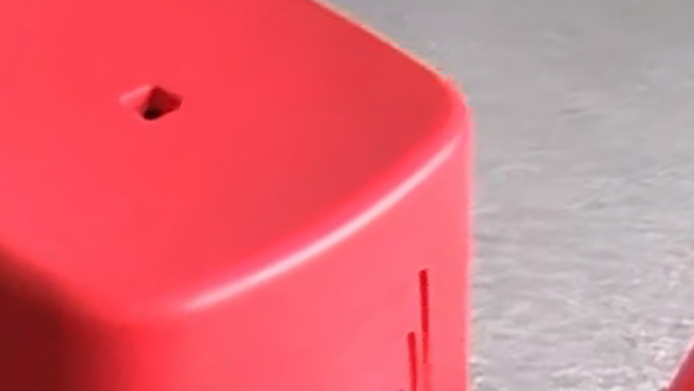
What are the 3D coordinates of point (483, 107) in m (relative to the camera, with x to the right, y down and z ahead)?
(0.186, -0.121, 1.635)

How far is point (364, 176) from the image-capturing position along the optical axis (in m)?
0.581

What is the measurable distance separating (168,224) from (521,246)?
3.064 feet

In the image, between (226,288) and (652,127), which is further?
(652,127)

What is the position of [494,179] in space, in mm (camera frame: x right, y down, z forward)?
(188, -20, 1526)

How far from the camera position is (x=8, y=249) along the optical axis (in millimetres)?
504

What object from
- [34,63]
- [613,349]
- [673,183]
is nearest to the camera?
[34,63]

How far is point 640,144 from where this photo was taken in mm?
1592

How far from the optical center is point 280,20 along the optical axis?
2.200ft

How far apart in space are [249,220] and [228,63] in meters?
0.126

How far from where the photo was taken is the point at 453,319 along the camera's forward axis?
2.274 feet

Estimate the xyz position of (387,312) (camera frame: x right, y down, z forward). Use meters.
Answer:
(0.020, 0.059, 0.610)

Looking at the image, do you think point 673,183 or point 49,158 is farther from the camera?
point 673,183

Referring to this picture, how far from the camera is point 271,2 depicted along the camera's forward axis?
0.686m

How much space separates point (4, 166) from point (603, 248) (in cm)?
99.1

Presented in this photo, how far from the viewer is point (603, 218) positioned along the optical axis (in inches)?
58.39

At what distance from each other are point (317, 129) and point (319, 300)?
9.4cm

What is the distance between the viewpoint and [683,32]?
5.867 ft

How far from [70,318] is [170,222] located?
0.072 m

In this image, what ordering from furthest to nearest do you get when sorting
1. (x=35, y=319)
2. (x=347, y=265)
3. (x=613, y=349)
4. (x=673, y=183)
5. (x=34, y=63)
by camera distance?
(x=673, y=183)
(x=613, y=349)
(x=34, y=63)
(x=347, y=265)
(x=35, y=319)

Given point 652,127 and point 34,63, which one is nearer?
point 34,63

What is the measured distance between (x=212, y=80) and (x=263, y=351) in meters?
0.165

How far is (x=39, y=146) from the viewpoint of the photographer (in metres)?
0.585
